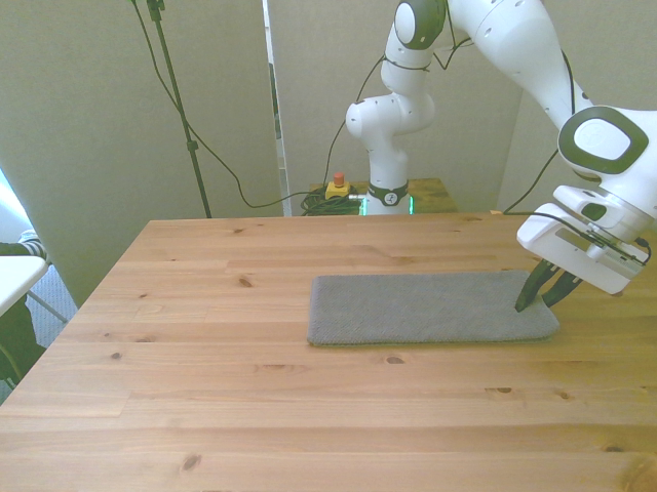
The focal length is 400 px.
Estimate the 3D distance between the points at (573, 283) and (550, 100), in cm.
32.0
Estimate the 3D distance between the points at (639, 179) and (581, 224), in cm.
8.9
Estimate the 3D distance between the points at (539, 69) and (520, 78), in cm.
3.0
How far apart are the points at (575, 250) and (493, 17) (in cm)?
39.0
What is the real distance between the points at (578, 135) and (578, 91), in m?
0.159
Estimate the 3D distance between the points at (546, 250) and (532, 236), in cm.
3.7
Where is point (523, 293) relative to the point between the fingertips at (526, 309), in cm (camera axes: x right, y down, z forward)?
-1.1, -2.7, -1.3
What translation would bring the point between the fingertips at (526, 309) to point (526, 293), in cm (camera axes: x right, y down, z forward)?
-1.0, -2.8, -2.0
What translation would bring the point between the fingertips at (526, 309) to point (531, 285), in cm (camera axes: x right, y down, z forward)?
-0.5, -4.2, -2.7
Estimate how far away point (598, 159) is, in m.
0.552
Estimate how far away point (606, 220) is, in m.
0.550
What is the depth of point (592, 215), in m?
0.550
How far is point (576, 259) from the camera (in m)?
0.599
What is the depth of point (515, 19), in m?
0.617
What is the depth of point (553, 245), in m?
0.587
